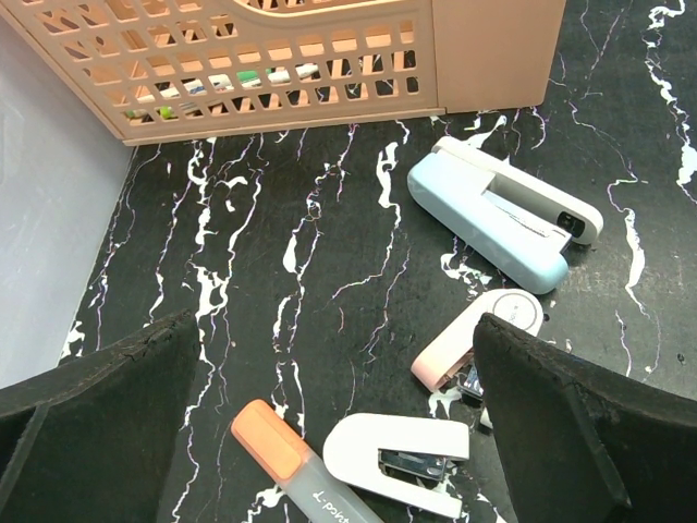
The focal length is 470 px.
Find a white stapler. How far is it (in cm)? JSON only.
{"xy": [396, 441], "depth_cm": 21.6}
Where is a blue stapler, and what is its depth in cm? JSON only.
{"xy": [515, 218], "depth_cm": 25.4}
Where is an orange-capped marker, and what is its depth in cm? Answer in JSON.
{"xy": [326, 500], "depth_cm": 22.1}
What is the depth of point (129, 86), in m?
0.322
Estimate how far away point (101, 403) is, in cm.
8.6
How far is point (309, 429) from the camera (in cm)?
25.2
